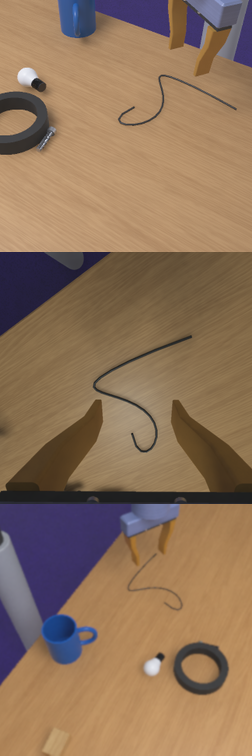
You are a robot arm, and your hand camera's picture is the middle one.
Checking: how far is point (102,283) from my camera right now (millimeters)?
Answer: Around 181 mm.
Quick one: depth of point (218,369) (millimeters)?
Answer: Its depth is about 203 mm.
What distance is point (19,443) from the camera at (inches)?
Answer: Roughly 10.6 in from the viewpoint.
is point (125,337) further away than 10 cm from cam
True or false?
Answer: True.
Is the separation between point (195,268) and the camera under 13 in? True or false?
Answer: True.
